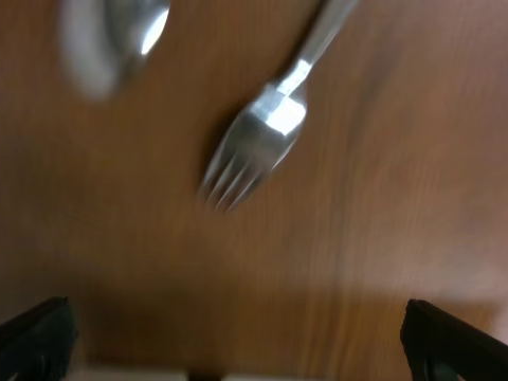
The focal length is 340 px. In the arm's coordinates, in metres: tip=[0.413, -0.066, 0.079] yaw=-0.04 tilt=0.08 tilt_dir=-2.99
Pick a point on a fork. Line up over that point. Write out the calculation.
Fork: at (262, 133)
Where the gripper would land: (250, 185)
Offset right in the picture ≈ 0.005 m
Offset up in the picture ≈ 0.026 m
Picture right, in the arm's axes = (cos(yaw), sin(yaw)) = (cos(-0.04), sin(-0.04)) = (0.999, -0.040)
Picture up, in the arm's axes = (-sin(yaw), cos(yaw)) = (0.040, 0.999)
Move = offset right × picture right + offset up × picture up = 0.005 × (0.999, -0.040) + 0.026 × (0.040, 0.999) = (0.006, 0.026) m
New position = tip + move = (0.413, -0.066) + (0.006, 0.026) = (0.419, -0.040) m
Length of the move = √(0.006² + 0.026²) = 0.027 m
Lined up before the move (within 0.02 m)? 0.027 ≥ 0.02, so no
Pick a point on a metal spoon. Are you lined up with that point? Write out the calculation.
Metal spoon: at (109, 28)
Where the gripper would land: (250, 185)
Offset right in the picture ≈ -0.062 m
Offset up in the picture ≈ 0.072 m
Picture right, in the arm's axes = (cos(yaw), sin(yaw)) = (cos(-0.04), sin(-0.04)) = (0.999, -0.040)
Picture up, in the arm's axes = (-sin(yaw), cos(yaw)) = (0.040, 0.999)
Move = offset right × picture right + offset up × picture up = -0.062 × (0.999, -0.040) + 0.072 × (0.040, 0.999) = (-0.059, 0.074) m
New position = tip + move = (0.413, -0.066) + (-0.059, 0.074) = (0.354, 0.008) m
Length of the move = √((-0.059)² + 0.074²) = 0.095 m
Lined up (within 0.02 m)? 0.095 ≥ 0.02, so no
